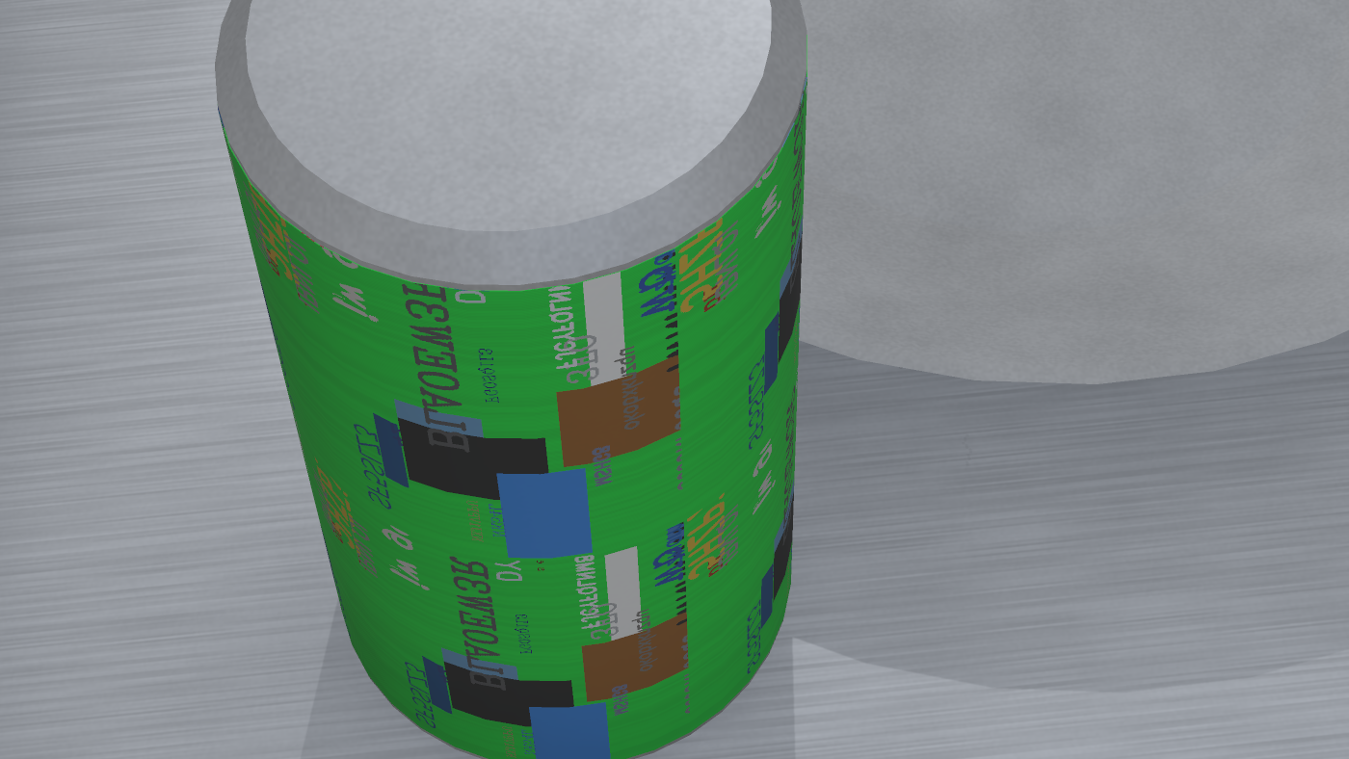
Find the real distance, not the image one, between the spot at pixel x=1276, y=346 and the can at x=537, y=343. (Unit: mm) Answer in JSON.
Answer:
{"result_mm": 143}
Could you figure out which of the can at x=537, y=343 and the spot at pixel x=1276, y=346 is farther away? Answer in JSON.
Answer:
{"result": "spot at pixel x=1276, y=346"}
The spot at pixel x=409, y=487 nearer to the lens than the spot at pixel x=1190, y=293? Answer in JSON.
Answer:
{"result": true}
